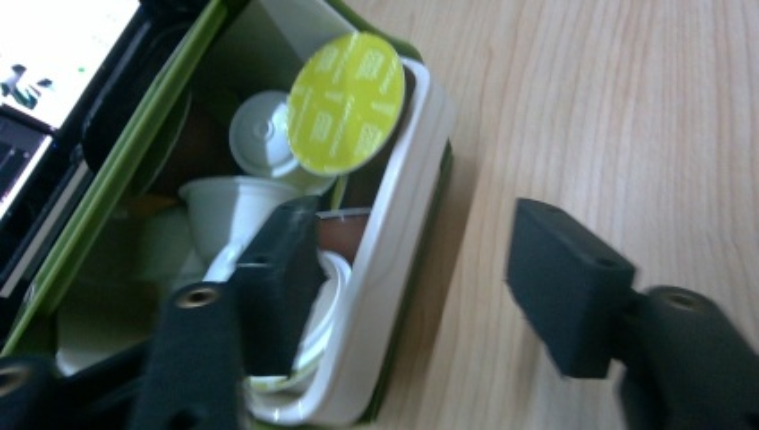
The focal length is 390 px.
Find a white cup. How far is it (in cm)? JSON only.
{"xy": [233, 201], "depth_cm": 15.4}
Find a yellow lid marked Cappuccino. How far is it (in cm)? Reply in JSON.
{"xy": [349, 86], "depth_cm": 14.2}
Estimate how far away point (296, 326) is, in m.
0.081
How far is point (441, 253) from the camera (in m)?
0.185
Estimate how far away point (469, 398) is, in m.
0.143
